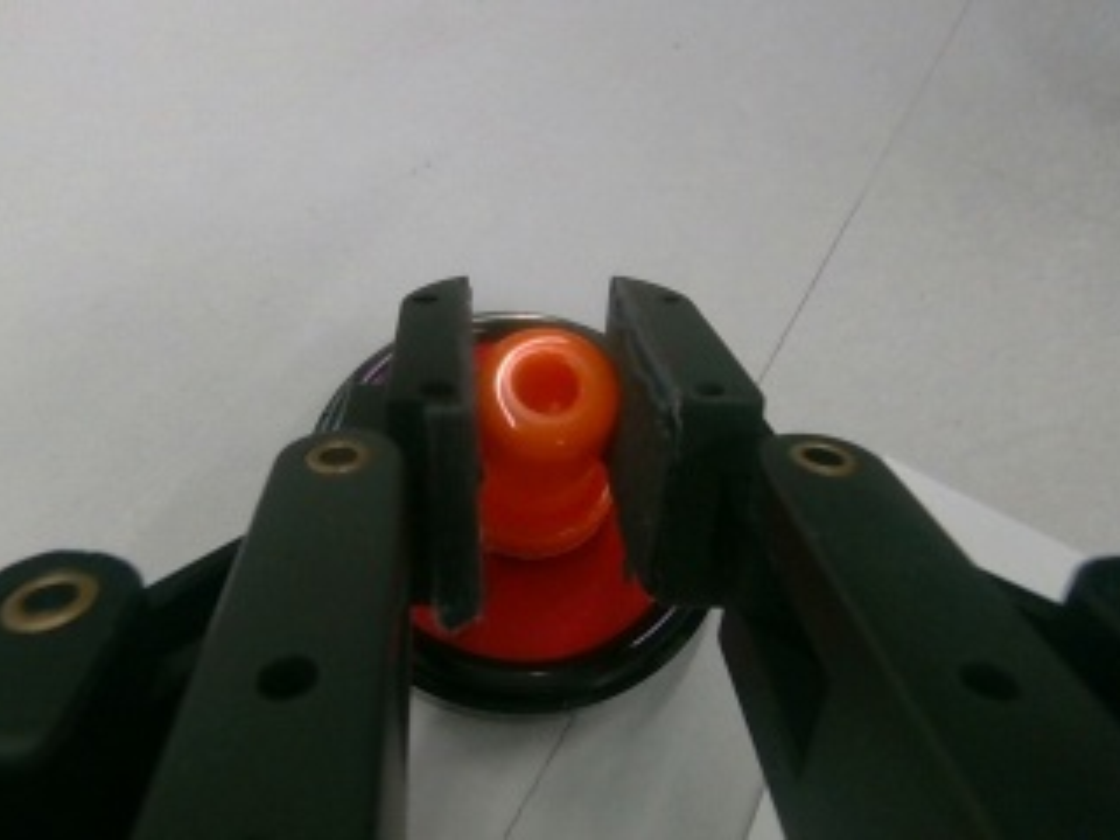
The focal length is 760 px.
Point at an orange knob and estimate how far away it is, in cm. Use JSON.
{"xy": [544, 376], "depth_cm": 10.0}
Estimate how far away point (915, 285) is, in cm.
16.3
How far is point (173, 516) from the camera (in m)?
0.127
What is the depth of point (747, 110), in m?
0.188
